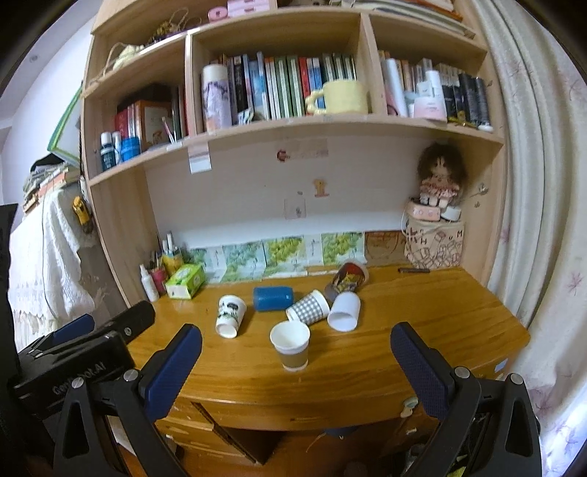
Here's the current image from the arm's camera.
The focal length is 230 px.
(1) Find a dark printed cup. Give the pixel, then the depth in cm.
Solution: (347, 277), 58.0 cm
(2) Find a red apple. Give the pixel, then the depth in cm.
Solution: Red apple not visible.
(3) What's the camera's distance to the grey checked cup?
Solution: 49.7 cm.
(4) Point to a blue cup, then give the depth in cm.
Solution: (273, 297), 55.9 cm
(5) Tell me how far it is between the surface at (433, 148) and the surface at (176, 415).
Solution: 111.5 cm.
